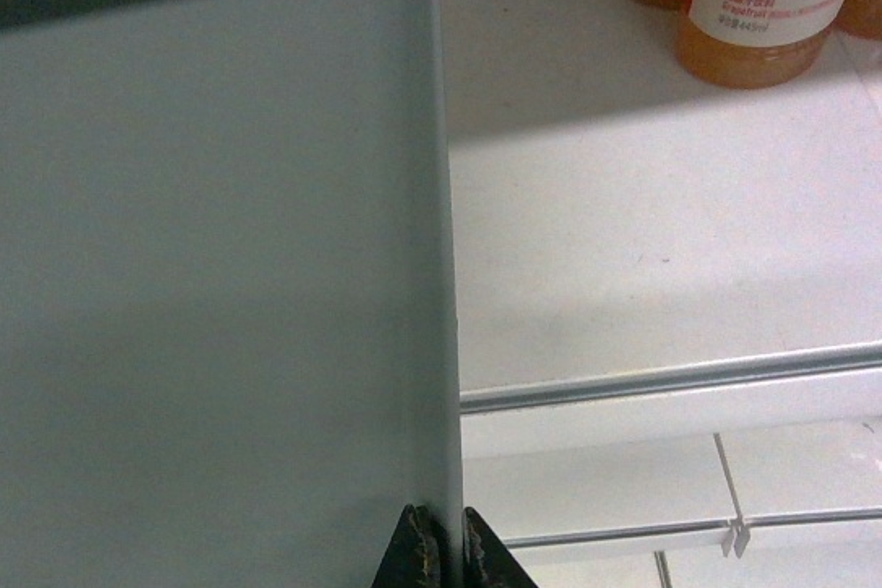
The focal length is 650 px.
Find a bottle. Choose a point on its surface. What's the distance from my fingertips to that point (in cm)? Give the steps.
Where the fingertips would meet: at (431, 523), depth ≈ 10.1 cm
Bottle: at (760, 28), depth ≈ 27.2 cm
Ahead = object depth − fingertip depth = 27.2 − 10.1 = 17.1 cm
Right of the fingertips ≈ 15.3 cm
Down from the fingertips ≈ -16.9 cm
Total distance = √(ahead² + right² + down²) = √(17.1² + 15.3² + (-16.9)²) = 28.5 cm
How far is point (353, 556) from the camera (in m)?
0.104
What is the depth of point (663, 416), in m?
0.242
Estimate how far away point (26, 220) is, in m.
0.141
